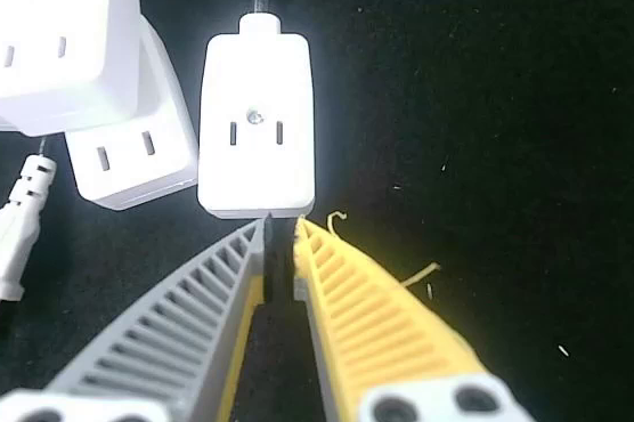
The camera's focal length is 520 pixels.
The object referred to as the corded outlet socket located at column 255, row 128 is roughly 0.060m long.
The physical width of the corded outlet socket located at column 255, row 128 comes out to 0.030m.
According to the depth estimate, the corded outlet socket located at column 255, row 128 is 0.137m from the camera.
